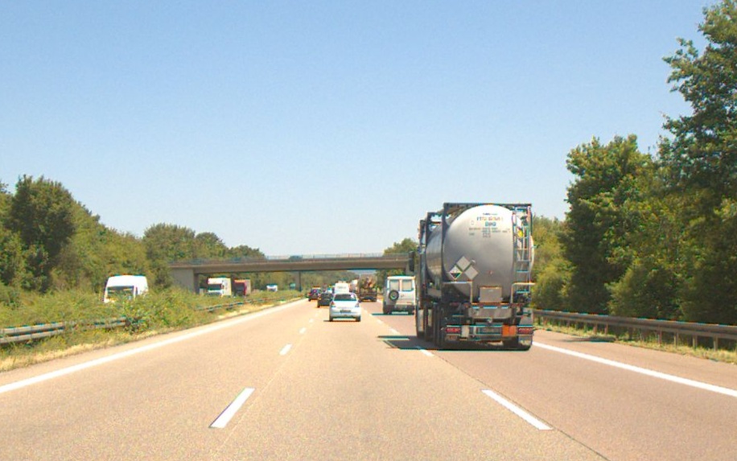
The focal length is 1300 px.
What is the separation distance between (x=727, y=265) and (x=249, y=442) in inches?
1397

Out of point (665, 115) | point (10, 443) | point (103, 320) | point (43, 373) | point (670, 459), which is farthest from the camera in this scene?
point (665, 115)

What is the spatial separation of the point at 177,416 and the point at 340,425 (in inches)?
84.0

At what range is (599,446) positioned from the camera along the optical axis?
1301 cm

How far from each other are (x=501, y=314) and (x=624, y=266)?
27.9 m

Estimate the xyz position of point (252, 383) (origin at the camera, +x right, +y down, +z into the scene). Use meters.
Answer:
(-1.94, 2.44, 21.62)

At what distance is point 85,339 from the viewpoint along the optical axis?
37231mm

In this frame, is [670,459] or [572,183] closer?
[670,459]

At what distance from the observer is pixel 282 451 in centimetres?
1236

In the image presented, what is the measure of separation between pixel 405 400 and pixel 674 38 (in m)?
27.7

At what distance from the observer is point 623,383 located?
2213 centimetres

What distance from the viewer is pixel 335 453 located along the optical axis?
12398mm

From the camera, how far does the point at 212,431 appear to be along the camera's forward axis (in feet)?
46.5

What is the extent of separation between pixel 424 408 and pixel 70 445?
5672 millimetres

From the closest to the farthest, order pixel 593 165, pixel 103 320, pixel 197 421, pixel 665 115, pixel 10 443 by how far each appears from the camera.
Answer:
pixel 10 443
pixel 197 421
pixel 103 320
pixel 665 115
pixel 593 165

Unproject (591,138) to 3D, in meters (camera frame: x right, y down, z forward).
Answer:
(11.14, -4.33, 65.10)

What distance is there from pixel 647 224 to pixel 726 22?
39.5ft

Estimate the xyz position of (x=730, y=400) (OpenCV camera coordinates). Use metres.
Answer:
(5.23, 2.33, 18.72)

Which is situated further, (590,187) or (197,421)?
(590,187)

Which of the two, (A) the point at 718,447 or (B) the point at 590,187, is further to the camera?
(B) the point at 590,187

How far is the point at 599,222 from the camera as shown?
202 ft

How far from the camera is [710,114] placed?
43343mm

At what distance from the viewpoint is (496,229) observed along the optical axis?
34705 mm
